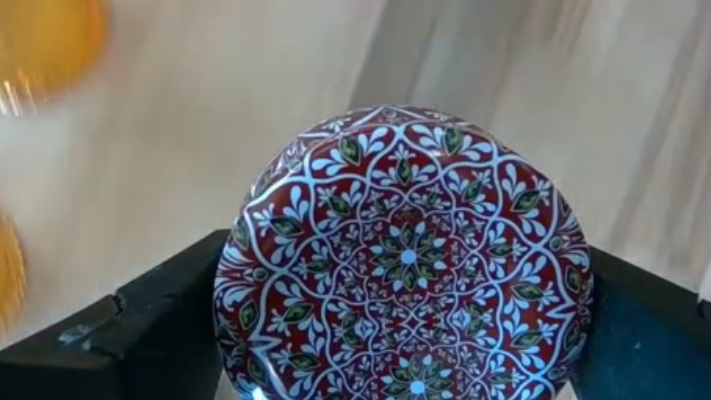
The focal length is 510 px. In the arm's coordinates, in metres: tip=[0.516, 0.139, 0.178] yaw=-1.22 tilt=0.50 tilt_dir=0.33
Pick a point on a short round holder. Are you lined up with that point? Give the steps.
Short round holder: pixel (406, 275)
Where the gripper would land: (389, 266)
Gap right in the picture ~ 0.000 m
Gap up in the picture ~ -0.001 m
Picture right, in the arm's axes = (cos(yaw), sin(yaw)) = (cos(-1.22), sin(-1.22)) = (0.344, -0.939)
Picture up, in the arm's axes = (-sin(yaw), cos(yaw)) = (0.939, 0.344)
Move = gap right * picture right + gap up * picture up = 0.000 * (0.344, -0.939) + (-0.001) * (0.939, 0.344) = (-0.001, 0.000) m
Goal = tip + move = (0.516, 0.139) + (-0.001, 0.000) = (0.515, 0.139) m
Length of the move = sqrt((-0.001)**2 + 0.000**2) = 0.001 m
Lined up (within 0.02 m)? 0.001 < 0.02, so yes
